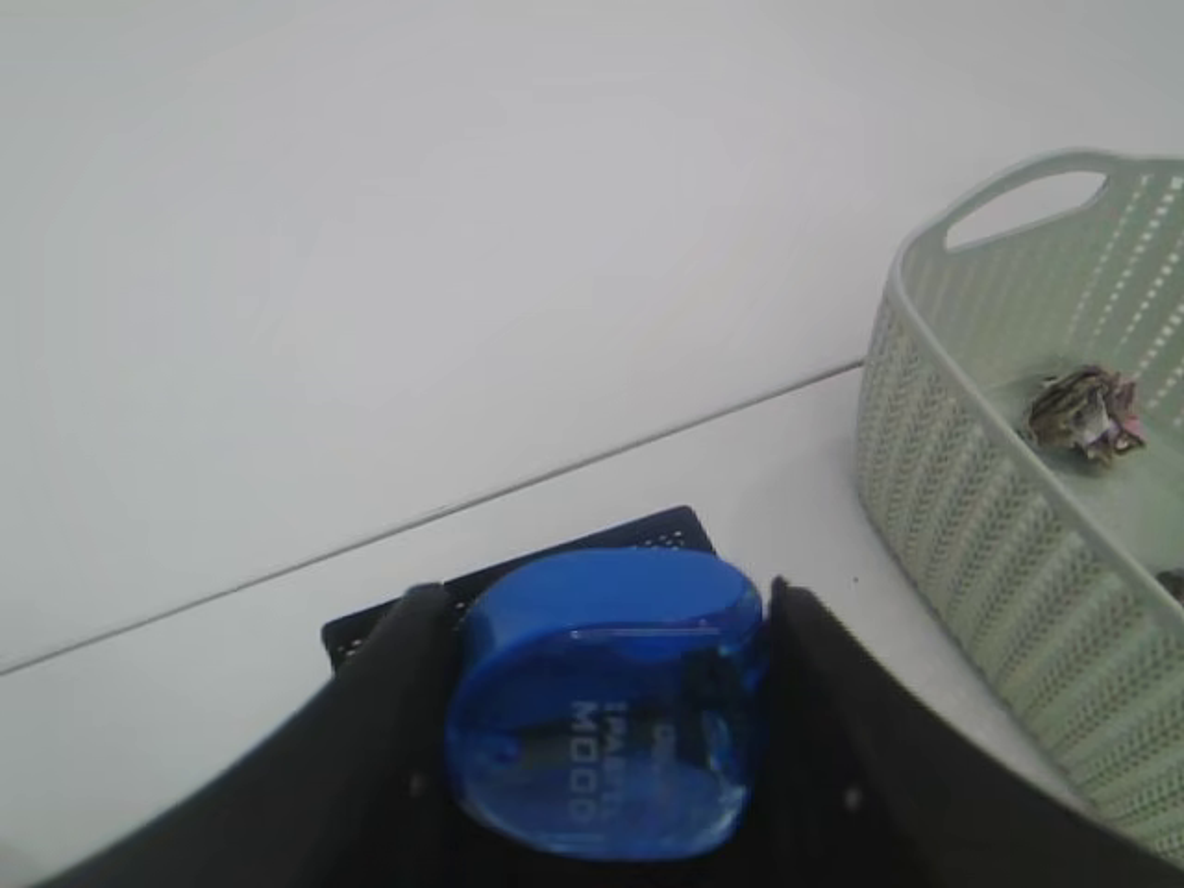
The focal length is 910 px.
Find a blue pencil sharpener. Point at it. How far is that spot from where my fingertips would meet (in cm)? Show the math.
Where the fingertips would meet: pixel (611, 652), depth ≈ 12.0 cm
Blue pencil sharpener: pixel (607, 698), depth ≈ 10.1 cm
Ahead = object depth − fingertip depth = 10.1 − 12.0 = -1.9 cm
Right of the fingertips ≈ -0.1 cm
Down from the fingertips ≈ 0.0 cm
Total distance = √(ahead² + right² + down²) = √((-1.9)² + (-0.1)² + 0.0²) = 1.9 cm
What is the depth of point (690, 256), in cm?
39.0
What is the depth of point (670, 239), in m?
0.40
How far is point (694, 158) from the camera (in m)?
0.44
